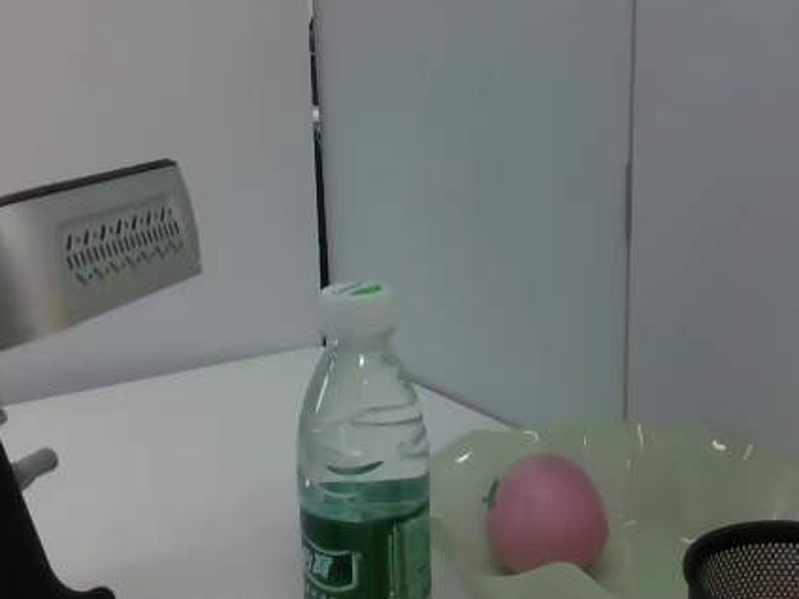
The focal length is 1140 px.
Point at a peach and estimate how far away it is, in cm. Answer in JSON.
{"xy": [545, 517], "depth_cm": 58.5}
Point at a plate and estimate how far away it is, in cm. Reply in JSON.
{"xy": [737, 492], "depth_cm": 63.0}
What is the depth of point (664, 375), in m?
0.693
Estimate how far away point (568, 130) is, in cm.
73.0
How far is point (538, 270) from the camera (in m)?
0.781
